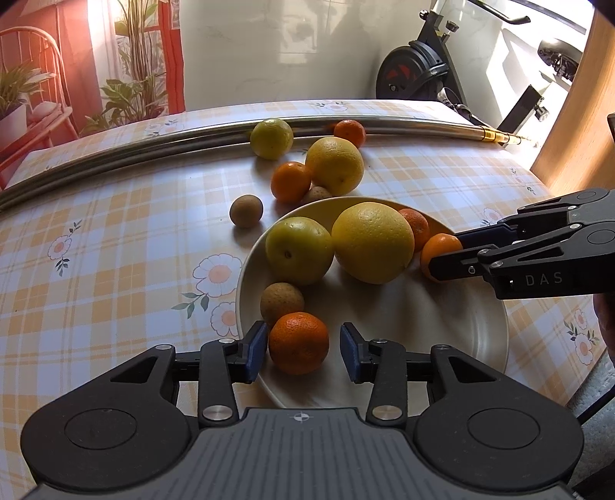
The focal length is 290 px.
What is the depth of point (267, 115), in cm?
39.6
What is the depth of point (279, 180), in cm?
24.8
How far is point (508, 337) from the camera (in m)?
0.17
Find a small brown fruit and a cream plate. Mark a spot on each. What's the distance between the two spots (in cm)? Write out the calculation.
Small brown fruit: pixel (281, 304), depth ≈ 17.2 cm
Cream plate: pixel (481, 346), depth ≈ 18.1 cm
Difference across the image ≈ 15.3 cm
Depth difference = 18.1 − 17.2 = 0.9 cm
Total distance = √(difference across the image² + depth difference²) = √(15.3² + 0.9²) = 15.3 cm
